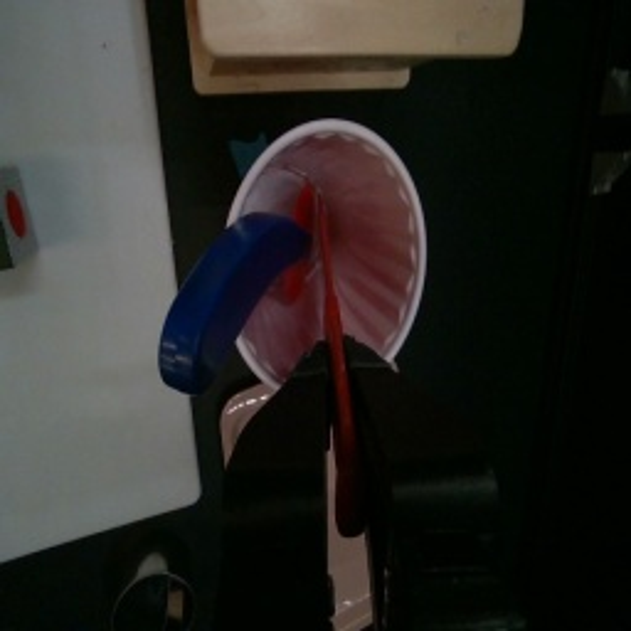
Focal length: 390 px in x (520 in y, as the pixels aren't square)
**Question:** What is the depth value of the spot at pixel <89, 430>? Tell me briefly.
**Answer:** Close to 0.270 m.

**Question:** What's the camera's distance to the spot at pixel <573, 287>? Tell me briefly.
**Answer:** I'd estimate 0.398 m.

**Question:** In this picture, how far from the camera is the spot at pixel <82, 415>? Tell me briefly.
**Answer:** 0.267 m from the camera.

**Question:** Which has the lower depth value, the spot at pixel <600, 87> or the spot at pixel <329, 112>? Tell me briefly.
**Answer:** Looks like the spot at pixel <329, 112>.

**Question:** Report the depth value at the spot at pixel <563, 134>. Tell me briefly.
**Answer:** It's roughly 0.353 m from the lens.

